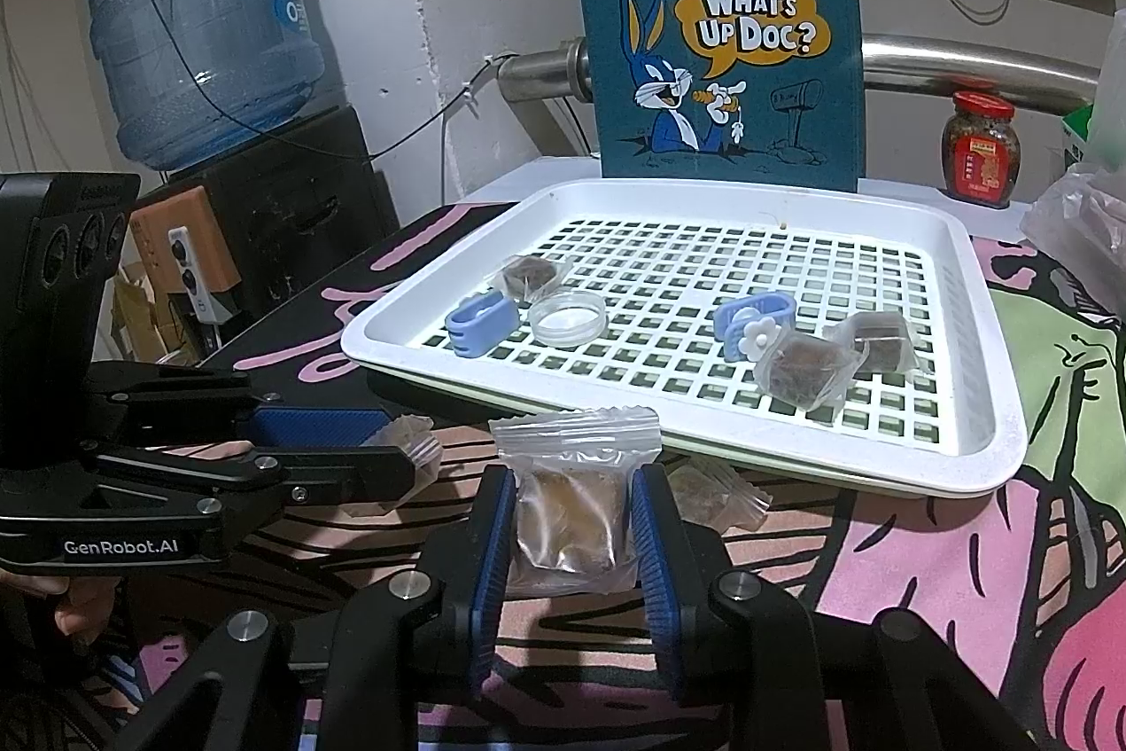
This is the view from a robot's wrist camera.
(1) With the gripper fingers opening to 60 mm, is the blue clip at pixel 484,319 too wide to fit between them? True or false?
Solution: false
(2) In this wrist-camera image, is the blue clip at pixel 484,319 farther from the camera than the teal tote bag at pixel 720,3 or closer to it?
Solution: closer
(3) For a robot that picked up the blue clip at pixel 484,319, which way would it carry it to reach the teal tote bag at pixel 720,3, left or right in the frame?
Solution: right
(4) To reach the blue clip at pixel 484,319 in this image, which way should the teal tote bag at pixel 720,3 go vertically?
Solution: down
